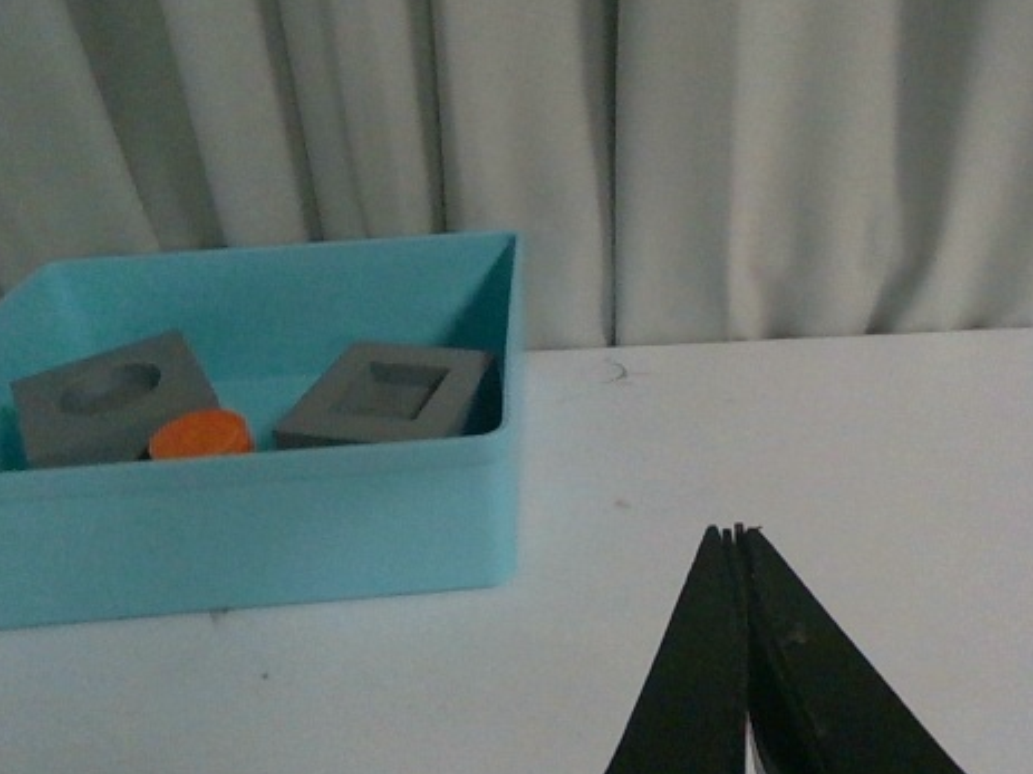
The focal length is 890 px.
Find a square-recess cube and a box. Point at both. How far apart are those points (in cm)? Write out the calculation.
Square-recess cube: at (384, 391), depth ~ 48.7 cm
Box: at (16, 547), depth ~ 40.9 cm
Difference in the image plane ~ 16.6 cm
Depth difference = 48.7 - 40.9 = 7.8 cm
Straight-line distance = sqrt(difference in the image plane**2 + depth difference**2) = sqrt(16.6**2 + 7.8**2) = 18.3 cm
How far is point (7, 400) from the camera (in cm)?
52.1
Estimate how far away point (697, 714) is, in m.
0.07
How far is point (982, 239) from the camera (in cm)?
63.0
